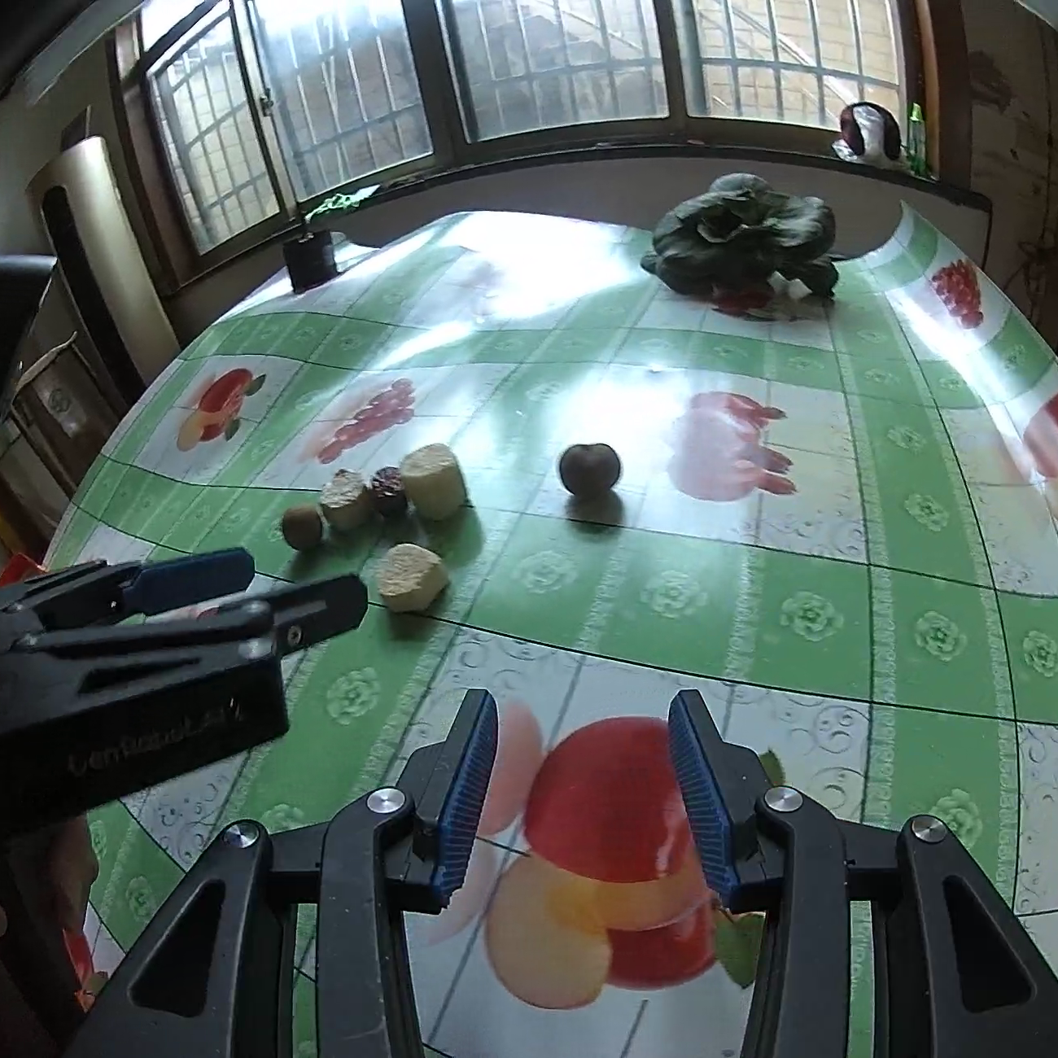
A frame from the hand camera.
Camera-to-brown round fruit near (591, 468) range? About 19.8 cm from the camera.
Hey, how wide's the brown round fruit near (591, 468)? It measures about 2.5 cm.
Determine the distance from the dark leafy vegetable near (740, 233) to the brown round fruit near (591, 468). 28.7 cm or so.
